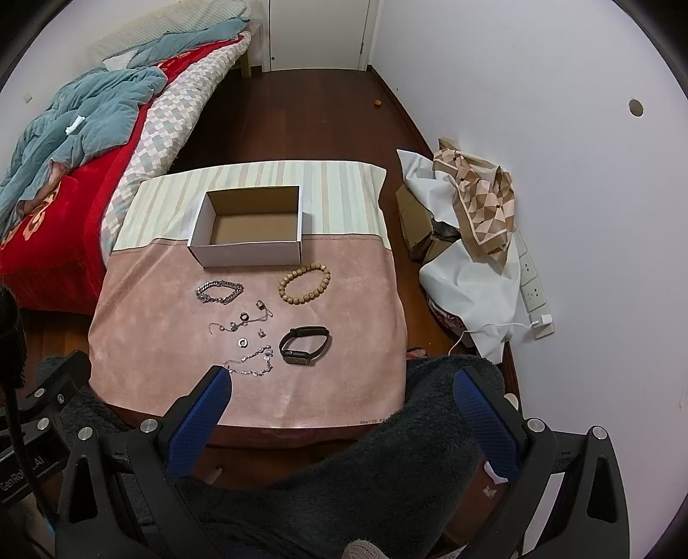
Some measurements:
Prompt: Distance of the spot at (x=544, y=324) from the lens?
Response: 599 mm

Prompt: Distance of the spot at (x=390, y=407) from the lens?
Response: 363 mm

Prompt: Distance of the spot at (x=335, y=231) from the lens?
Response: 476 mm

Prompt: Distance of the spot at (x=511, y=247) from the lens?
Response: 727 mm

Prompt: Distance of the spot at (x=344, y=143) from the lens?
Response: 1258 mm

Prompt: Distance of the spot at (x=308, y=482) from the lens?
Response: 281 mm

